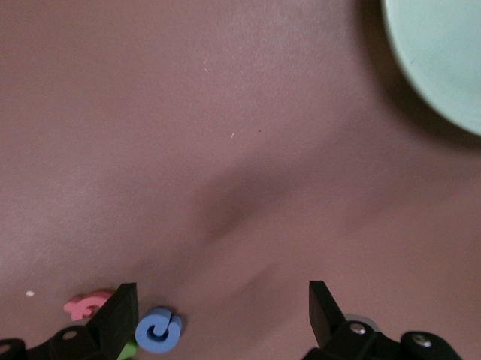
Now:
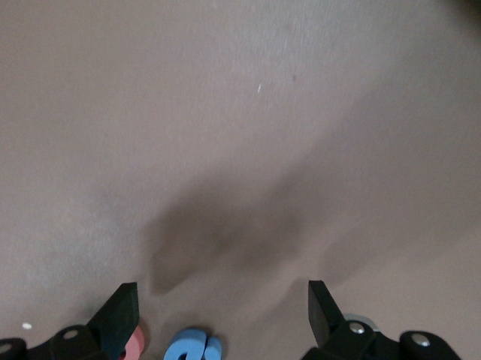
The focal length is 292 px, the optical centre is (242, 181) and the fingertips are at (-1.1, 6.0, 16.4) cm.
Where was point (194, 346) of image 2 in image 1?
[160, 321]
